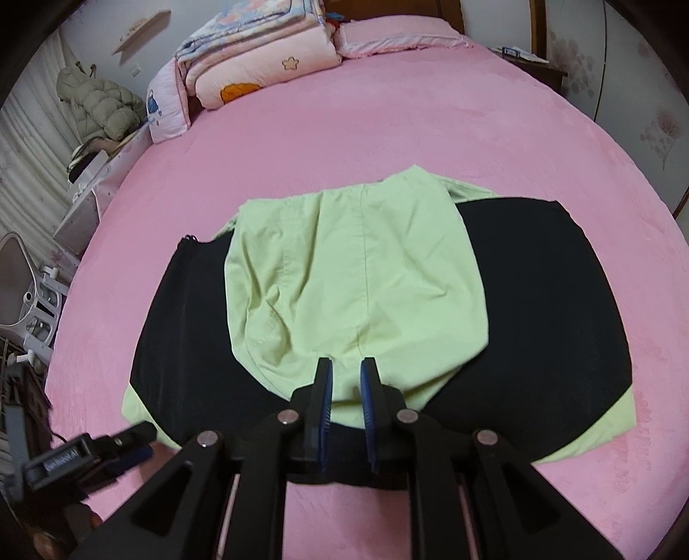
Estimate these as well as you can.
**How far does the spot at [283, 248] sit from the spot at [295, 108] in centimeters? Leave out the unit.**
54.2

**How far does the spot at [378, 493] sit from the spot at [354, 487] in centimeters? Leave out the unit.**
1.9

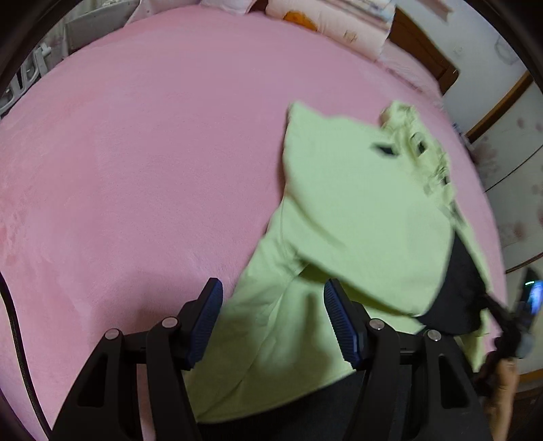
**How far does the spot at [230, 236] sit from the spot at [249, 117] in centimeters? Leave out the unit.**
14.9

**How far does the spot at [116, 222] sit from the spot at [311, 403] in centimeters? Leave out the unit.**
18.6

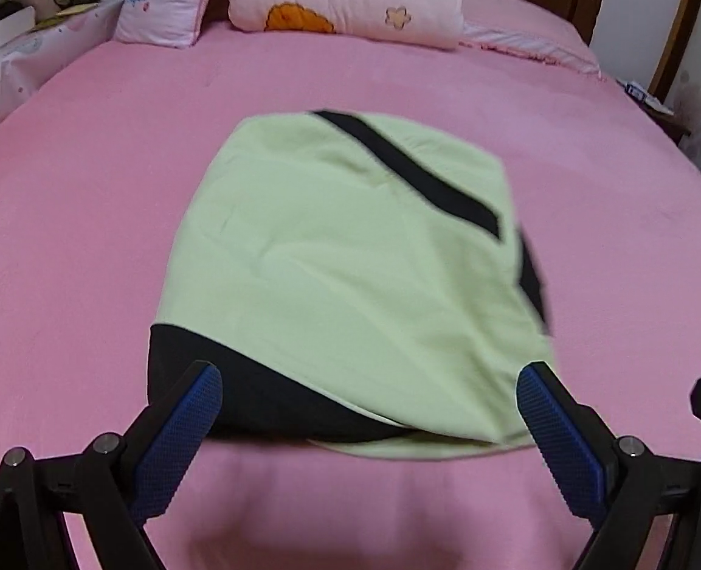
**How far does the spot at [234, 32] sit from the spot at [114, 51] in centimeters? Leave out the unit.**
33.4

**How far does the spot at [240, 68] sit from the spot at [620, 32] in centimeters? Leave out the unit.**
164.2

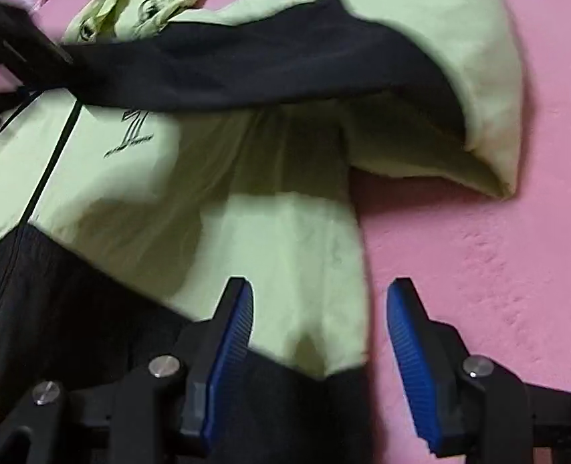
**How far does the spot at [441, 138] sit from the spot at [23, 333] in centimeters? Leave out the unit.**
27.6

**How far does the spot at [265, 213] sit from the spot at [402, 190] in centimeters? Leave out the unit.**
6.7

